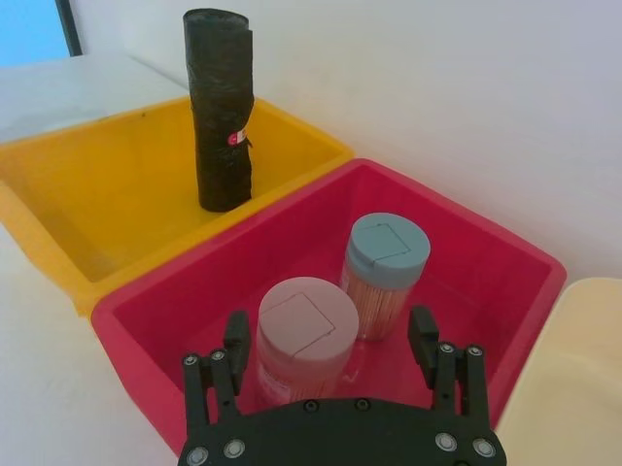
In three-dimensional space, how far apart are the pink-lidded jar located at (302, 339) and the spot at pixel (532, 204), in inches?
~10.0in
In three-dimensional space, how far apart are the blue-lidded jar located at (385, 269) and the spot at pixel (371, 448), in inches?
~5.2in
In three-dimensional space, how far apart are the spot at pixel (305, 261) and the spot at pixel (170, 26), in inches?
~16.7in
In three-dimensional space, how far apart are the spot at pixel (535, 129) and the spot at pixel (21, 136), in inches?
~20.2in
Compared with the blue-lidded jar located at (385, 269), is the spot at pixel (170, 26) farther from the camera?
yep
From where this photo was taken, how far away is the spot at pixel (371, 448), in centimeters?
~9.7cm
